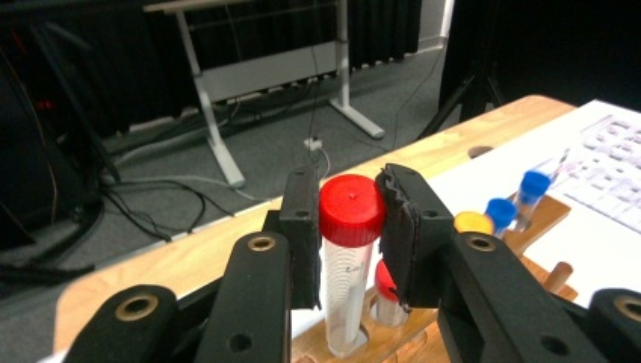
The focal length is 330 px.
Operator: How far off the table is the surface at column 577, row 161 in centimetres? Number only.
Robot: 4.7
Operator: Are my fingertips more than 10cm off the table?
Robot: yes
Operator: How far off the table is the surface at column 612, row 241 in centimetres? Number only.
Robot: 0.0
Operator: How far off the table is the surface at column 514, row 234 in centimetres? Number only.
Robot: 8.8
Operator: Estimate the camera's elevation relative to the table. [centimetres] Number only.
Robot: 26.7
